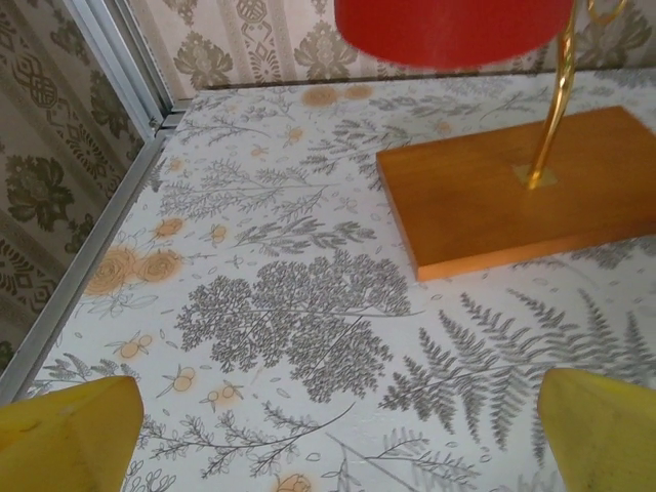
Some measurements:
(1) Kindly provide the distance between the spot at (561,132) and the spot at (52,269). Answer in mm.
Solution: 454mm.
(2) How far is the spot at (561,132) from me, looking through this camera? Answer in mm.
Solution: 317mm.
(3) Let me know how far beyond the spot at (377,254) the spot at (52,269) sits along the viewing direction. Answer in mm.
Solution: 73mm.
(4) What's nearer the camera in this picture, the spot at (627,281) or the spot at (12,344)?
Solution: The spot at (627,281).
(5) How far is it from the spot at (627,281) over to the spot at (403,125)? Answer in mm.
Solution: 222mm.
(6) Distance from camera to the spot at (403,125): does it exceed 560mm?
Solution: Nope.
